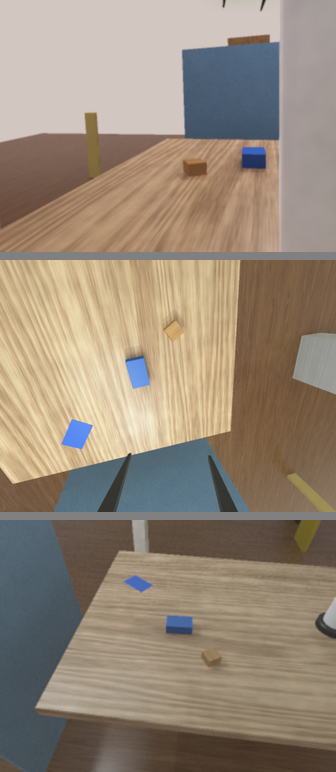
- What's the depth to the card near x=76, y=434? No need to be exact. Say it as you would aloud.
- Forty-three centimetres
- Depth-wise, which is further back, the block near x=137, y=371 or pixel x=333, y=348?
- Pixel x=333, y=348
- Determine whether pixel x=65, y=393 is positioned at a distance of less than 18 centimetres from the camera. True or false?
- False
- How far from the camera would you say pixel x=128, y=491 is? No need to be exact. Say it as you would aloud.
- Sixty-five centimetres
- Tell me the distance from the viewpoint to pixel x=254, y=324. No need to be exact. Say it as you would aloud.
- One hundred fourteen centimetres
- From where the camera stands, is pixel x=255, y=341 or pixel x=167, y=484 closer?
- Pixel x=167, y=484
